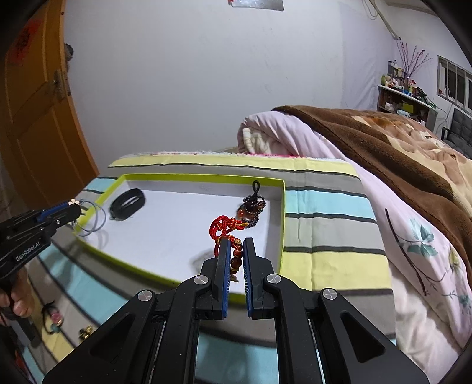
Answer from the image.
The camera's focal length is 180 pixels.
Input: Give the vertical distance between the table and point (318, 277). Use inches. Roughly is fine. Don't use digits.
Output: Zero inches
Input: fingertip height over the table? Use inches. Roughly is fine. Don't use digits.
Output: Two inches
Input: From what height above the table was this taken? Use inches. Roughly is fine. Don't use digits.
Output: Six inches
